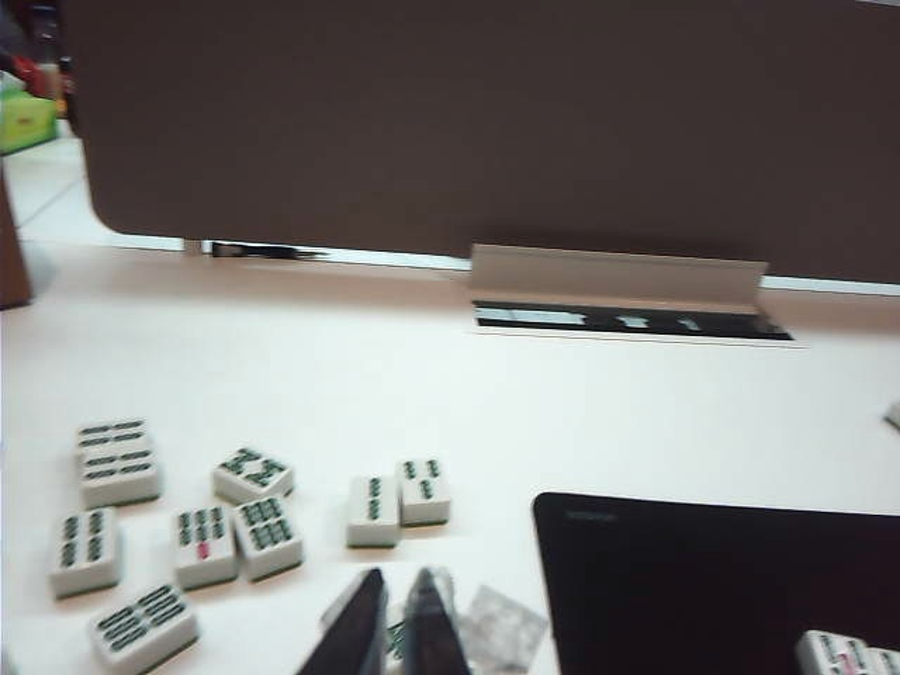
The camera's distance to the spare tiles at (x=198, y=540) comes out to 37.4 centimeters.
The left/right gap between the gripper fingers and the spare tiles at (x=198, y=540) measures 14.6 centimeters to the left.
